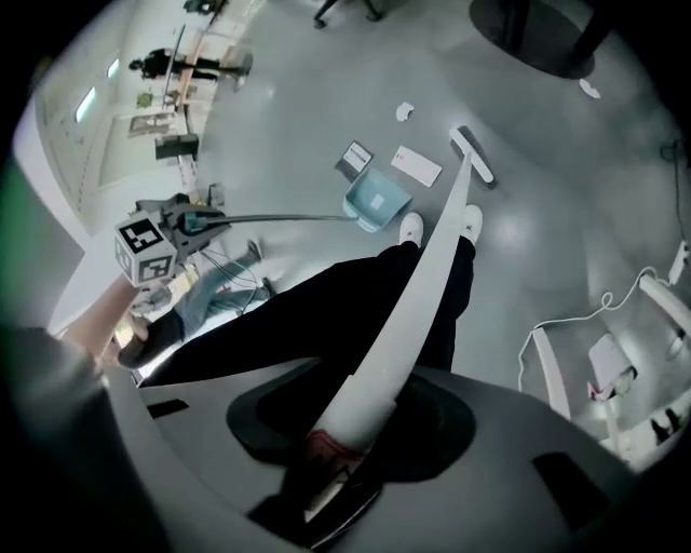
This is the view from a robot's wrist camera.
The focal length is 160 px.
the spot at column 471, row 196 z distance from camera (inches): 20.6
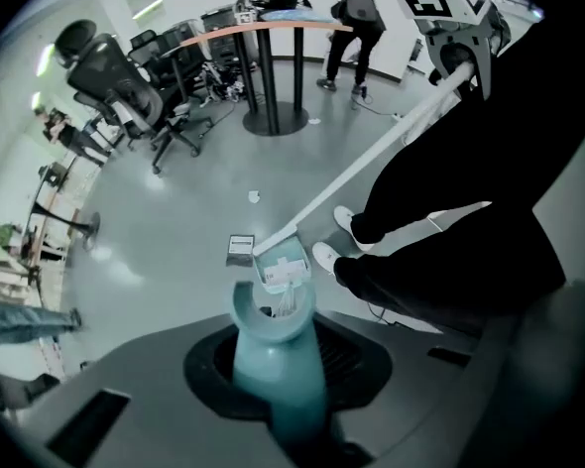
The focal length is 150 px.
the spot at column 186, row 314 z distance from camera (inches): 26.7
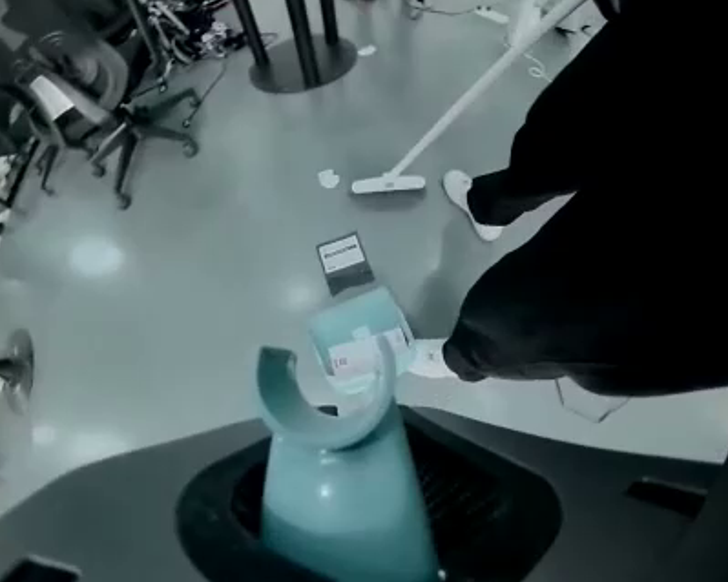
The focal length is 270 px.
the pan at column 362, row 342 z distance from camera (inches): 29.7
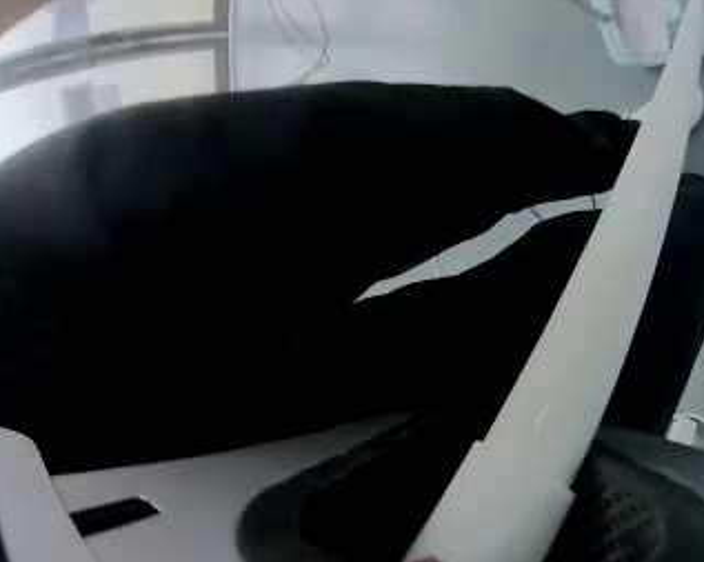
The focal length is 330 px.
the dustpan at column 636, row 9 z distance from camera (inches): 15.3
